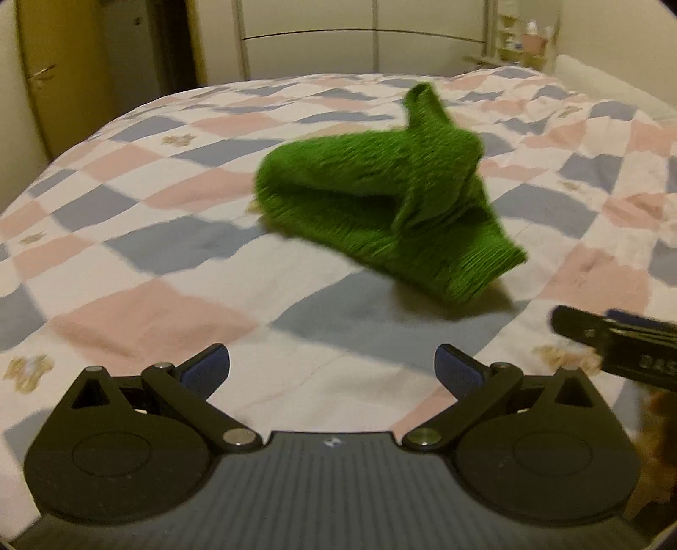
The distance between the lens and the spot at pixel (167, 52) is 8.1 feet.
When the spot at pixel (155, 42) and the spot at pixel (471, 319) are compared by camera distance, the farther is the spot at pixel (155, 42).
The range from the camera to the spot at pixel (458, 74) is 6.1 feet.
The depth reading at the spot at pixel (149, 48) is 7.4 feet.
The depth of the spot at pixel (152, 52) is 7.6 feet.
